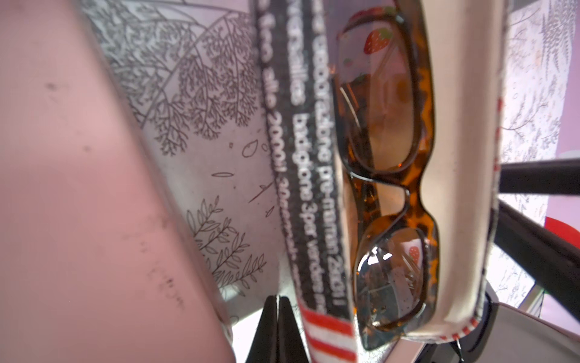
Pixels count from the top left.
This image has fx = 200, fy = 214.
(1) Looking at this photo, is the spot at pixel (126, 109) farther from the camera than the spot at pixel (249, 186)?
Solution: no
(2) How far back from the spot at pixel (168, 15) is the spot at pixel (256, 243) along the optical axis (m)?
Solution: 0.028 metres.
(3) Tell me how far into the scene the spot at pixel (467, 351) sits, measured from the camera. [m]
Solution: Maybe 0.173 metres.
